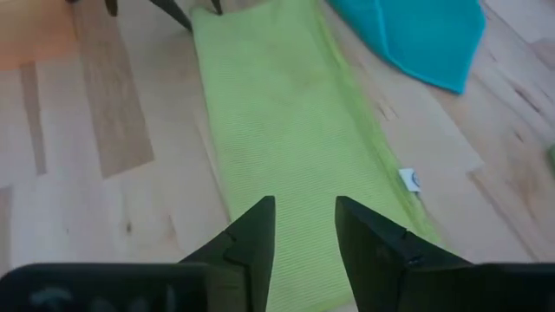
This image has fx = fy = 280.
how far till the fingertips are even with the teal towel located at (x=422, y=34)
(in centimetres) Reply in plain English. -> Looking down the gripper's axis, the fingertips are behind the teal towel located at (x=422, y=34) by 22.8 cm.
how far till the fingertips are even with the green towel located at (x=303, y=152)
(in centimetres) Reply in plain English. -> Looking down the gripper's axis, the fingertips are behind the green towel located at (x=303, y=152) by 13.6 cm.
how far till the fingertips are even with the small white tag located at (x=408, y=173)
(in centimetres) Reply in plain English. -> Looking down the gripper's axis, the fingertips are behind the small white tag located at (x=408, y=173) by 12.3 cm.
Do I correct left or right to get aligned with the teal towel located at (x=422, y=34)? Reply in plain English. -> To grasp the teal towel located at (x=422, y=34), the jaws have to slide right.
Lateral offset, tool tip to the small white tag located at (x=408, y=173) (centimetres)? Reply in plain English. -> The left/right gap between the gripper fingers and the small white tag located at (x=408, y=173) measures 9.8 cm right.
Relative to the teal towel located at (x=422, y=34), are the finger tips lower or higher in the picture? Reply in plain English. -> In the picture, the finger tips appear lower than the teal towel located at (x=422, y=34).
